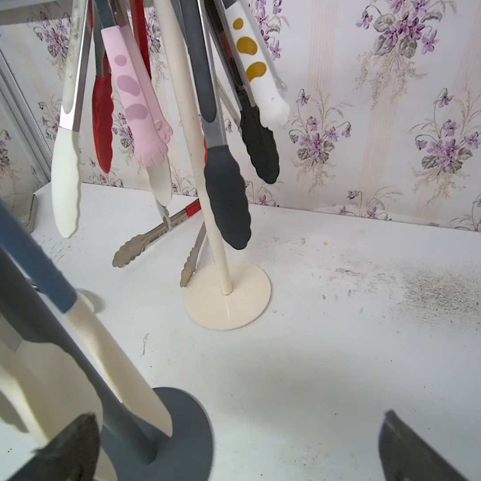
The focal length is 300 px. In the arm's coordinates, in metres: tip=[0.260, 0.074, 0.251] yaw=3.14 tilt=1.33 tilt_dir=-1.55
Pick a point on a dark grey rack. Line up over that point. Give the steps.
Dark grey rack: at (182, 467)
Going straight down, the gripper lands: below the image
Gap right in the image: about -0.080 m
Gap up in the image: about 0.066 m
Image right, in the arm's axes = (cos(yaw), sin(yaw)) = (cos(3.14), sin(3.14)) = (-1.000, 0.002)
Image up, in the arm's axes = (-sin(yaw), cos(yaw)) = (-0.002, -1.000)
Move = gap right * image right + gap up * image up = -0.080 * (-1.000, 0.002) + 0.066 * (-0.002, -1.000) = (0.080, -0.066) m
New position = tip + move = (0.260, 0.074) + (0.080, -0.066) = (0.340, 0.008) m
Distance to move = sqrt(0.080^2 + (-0.066)^2) = 0.104 m
Lined up to begin with (within 0.02 m)? 0.104 >= 0.02, so no
